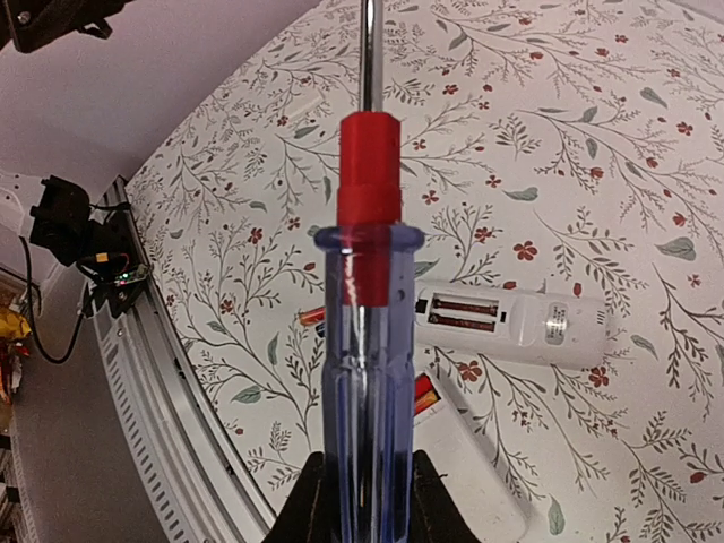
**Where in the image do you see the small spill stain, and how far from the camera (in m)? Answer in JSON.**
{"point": null, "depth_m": null}

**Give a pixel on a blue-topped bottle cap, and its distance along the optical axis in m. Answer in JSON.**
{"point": null, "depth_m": null}

